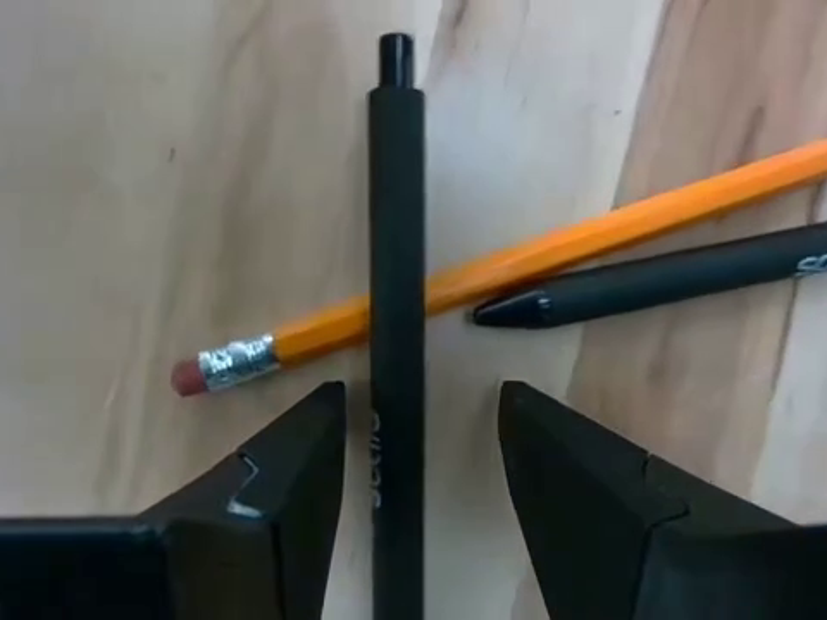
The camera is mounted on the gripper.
Input: Is the gripper's aim off the orange pencil @ <552, 259> by no more than 2 cm?
Output: Nope
Input: distance left right from fingers to the black pen @ <397, 310>?
Output: 0.8 cm left
Input: Tell me how much farther the gripper must advance to line up with the orange pencil @ <552, 259>.
Output: About 0.8 cm
Input: Estimate the distance between the camera and the black pen @ <397, 310>.
Output: About 9.9 cm
